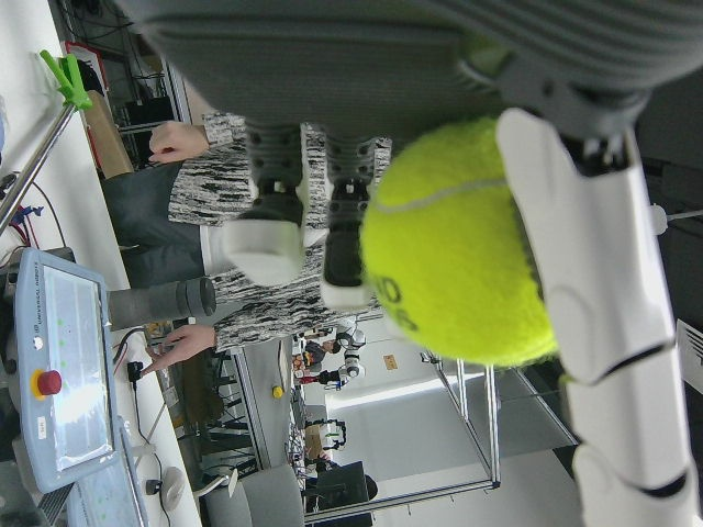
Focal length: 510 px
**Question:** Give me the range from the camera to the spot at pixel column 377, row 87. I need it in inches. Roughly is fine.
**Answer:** That's 3 in.

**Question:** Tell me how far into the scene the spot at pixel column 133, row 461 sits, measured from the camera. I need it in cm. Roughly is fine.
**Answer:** 99 cm from the camera.

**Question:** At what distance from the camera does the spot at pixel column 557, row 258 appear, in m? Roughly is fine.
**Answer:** Roughly 0.07 m from the viewpoint.

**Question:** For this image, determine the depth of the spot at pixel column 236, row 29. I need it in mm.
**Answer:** Close to 78 mm.

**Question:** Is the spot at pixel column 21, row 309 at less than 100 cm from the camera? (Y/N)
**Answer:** Y.

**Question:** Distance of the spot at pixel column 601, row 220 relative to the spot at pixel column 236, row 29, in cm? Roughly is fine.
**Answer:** I get 6 cm.

